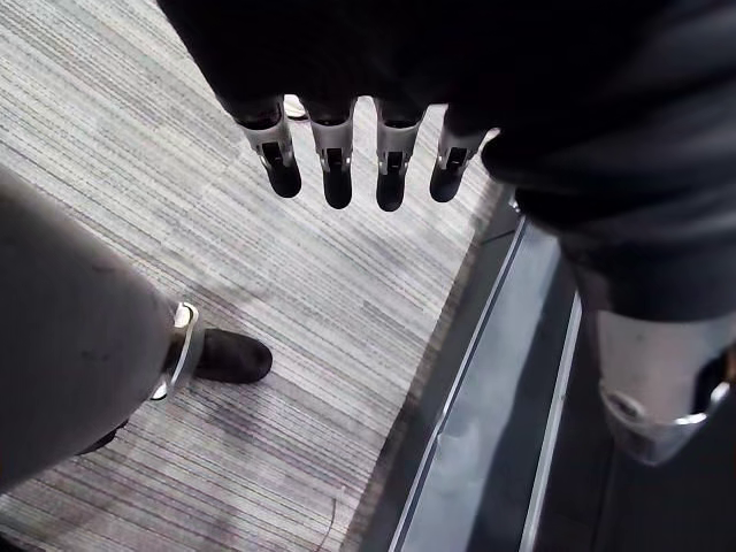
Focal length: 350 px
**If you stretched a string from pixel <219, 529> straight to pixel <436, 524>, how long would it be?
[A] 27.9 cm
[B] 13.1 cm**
A

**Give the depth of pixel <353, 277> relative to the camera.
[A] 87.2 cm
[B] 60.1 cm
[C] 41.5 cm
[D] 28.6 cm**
B

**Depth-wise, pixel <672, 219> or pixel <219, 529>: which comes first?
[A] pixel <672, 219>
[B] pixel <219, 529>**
A

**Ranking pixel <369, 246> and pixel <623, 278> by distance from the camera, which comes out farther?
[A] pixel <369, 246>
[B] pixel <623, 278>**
A

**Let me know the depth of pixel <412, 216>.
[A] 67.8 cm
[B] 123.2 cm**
A

